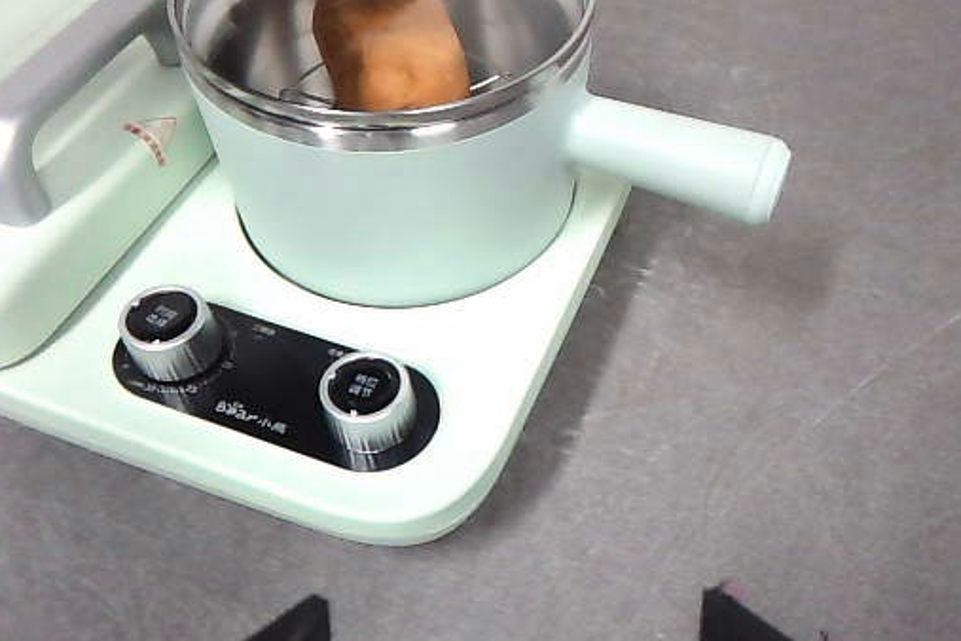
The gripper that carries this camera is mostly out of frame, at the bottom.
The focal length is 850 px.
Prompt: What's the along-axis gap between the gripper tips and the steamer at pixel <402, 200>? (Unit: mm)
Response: about 210 mm

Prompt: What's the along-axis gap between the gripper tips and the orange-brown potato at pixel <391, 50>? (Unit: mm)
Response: about 241 mm

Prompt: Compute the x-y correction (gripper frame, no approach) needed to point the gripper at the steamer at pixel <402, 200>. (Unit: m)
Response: left by 0.039 m, then up by 0.033 m

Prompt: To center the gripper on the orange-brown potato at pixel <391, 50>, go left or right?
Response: left

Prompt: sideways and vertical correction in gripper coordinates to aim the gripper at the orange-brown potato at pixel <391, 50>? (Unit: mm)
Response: left by 44 mm, then up by 84 mm

